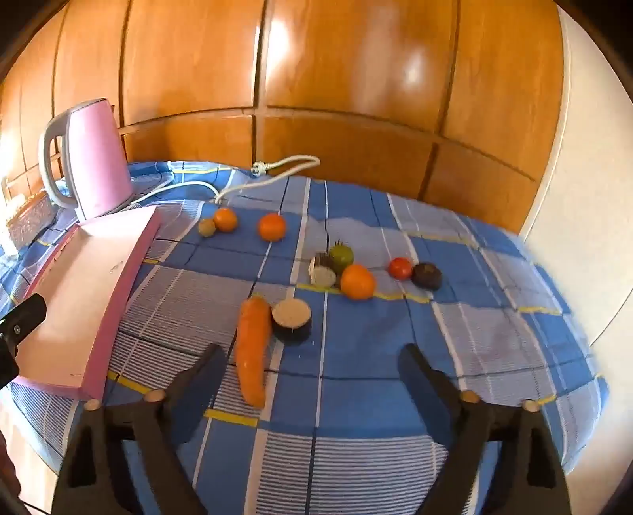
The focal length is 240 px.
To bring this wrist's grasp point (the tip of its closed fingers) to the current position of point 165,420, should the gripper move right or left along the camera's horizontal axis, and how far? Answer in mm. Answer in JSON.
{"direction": "left", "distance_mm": 48}

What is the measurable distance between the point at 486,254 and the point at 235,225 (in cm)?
43.8

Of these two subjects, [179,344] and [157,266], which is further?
[157,266]

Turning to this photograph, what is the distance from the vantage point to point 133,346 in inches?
6.83

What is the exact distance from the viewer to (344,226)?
36.1cm

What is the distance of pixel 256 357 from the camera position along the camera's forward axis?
17.3 centimetres

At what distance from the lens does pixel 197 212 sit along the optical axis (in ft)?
1.14

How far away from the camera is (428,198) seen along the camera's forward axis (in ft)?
1.68

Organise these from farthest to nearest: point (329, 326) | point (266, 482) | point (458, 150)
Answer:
point (458, 150) > point (329, 326) > point (266, 482)

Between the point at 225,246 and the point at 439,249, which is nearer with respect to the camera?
the point at 225,246

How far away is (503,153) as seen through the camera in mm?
397

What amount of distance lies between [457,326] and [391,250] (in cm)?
14.6

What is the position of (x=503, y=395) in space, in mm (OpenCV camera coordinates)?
(193, 120, 165)

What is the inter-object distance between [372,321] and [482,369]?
0.13 meters

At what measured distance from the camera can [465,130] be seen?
1.266 feet

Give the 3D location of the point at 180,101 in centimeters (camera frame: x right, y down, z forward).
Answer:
(-29.1, -38.8, 37.8)

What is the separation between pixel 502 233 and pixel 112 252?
31.03 inches

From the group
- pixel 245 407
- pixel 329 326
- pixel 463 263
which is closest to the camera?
pixel 245 407

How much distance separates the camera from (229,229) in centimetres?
32.4

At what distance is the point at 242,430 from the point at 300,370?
6.8 centimetres

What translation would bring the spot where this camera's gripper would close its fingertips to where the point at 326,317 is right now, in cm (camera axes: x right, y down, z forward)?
(1.3, 0.4, 10.6)

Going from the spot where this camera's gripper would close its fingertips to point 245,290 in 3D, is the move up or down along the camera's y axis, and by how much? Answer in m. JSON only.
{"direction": "up", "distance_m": 0.022}

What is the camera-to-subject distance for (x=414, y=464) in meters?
0.13

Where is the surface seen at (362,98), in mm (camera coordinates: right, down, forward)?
(100, -353, 382)

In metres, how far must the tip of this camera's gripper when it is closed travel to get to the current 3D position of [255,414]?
0.08

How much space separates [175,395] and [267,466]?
10.4 cm

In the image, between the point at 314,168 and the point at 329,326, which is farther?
the point at 314,168
